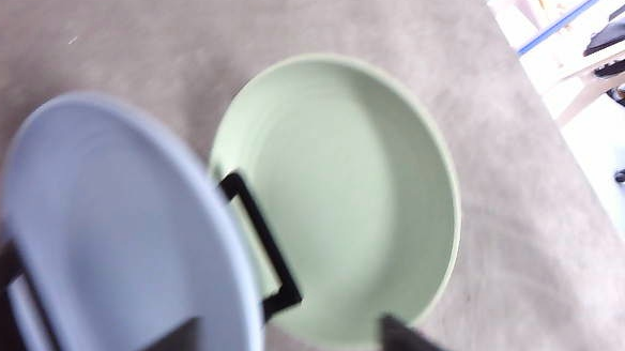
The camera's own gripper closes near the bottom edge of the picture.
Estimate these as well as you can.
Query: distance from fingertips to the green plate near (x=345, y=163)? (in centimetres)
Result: 22.9 centimeters.
